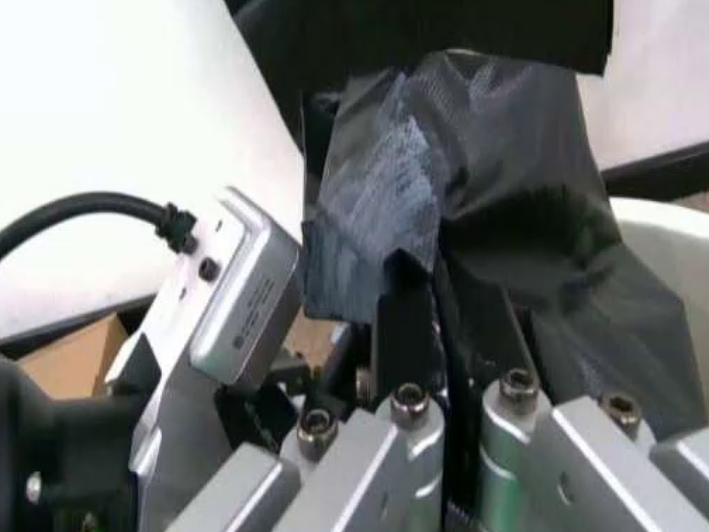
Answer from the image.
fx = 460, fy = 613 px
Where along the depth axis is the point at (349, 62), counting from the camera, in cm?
41.2
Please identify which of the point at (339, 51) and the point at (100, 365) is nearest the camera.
point at (339, 51)
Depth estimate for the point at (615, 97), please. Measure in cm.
44.7
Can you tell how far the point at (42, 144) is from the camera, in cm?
56.6
